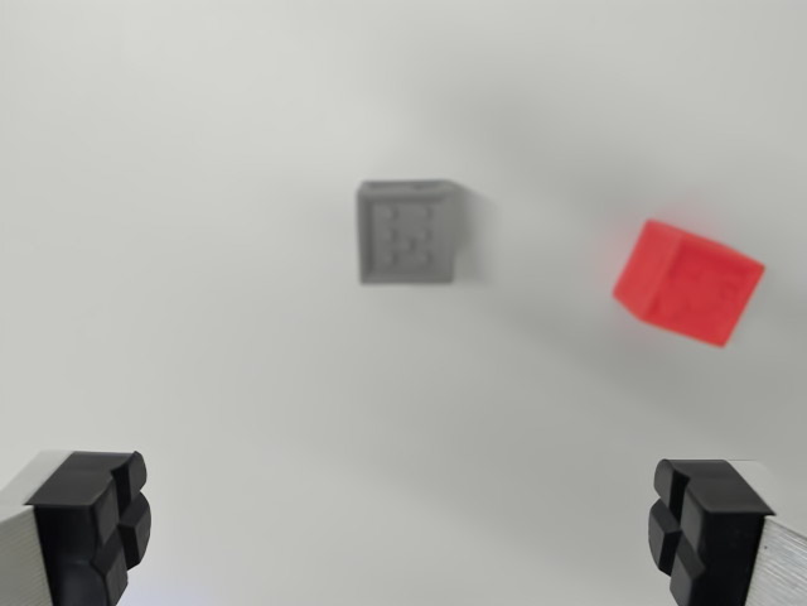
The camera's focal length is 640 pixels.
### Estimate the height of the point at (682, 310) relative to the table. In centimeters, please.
5.2 centimetres

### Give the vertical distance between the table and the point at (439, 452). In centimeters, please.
0.0 centimetres

